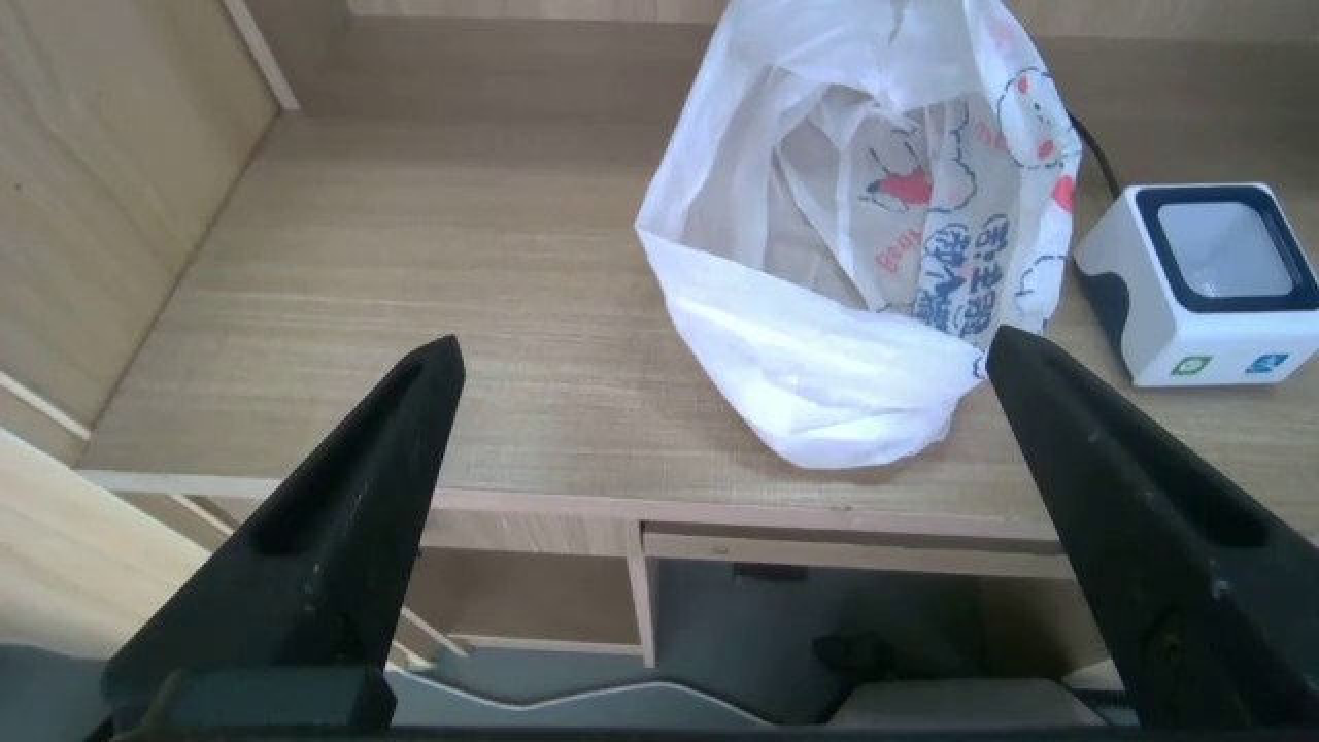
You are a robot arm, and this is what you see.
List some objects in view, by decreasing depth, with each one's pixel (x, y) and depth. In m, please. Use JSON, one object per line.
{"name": "white plastic bag", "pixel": [843, 209], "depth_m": 0.488}
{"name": "white barcode scanner box", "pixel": [1202, 283], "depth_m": 0.388}

